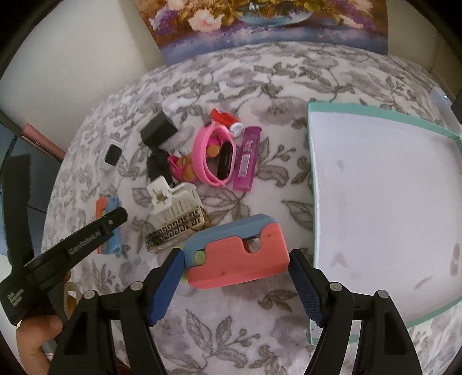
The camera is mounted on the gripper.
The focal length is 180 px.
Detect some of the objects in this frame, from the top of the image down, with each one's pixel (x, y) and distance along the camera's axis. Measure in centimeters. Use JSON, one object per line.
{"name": "black box", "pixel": [160, 129], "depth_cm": 22.6}
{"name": "pink wristband", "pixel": [198, 155], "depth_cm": 15.4}
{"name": "black and white plastic object", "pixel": [110, 156], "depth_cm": 25.9}
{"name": "purple lip balm tube", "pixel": [248, 158], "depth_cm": 18.2}

